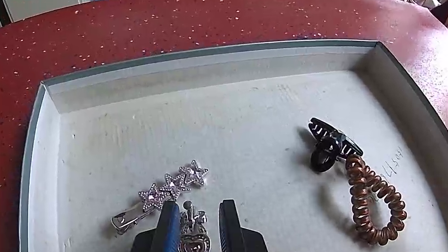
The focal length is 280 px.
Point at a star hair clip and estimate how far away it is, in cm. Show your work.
Location: (191, 174)
Edge pixels: (112, 223), (203, 168)
Apparent size = √((203 - 112)² + (223 - 168)²) = 106 px
Real size ≈ 6.4 cm
Distance = focal length × real size / apparent size = 280 × 6.4 / 106 = 16.9 cm
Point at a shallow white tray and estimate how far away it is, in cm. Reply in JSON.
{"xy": [108, 129], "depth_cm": 18.7}
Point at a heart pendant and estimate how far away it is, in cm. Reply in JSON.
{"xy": [193, 247], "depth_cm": 13.9}
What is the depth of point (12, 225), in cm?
14.9
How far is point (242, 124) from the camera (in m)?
0.19
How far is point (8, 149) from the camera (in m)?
0.18
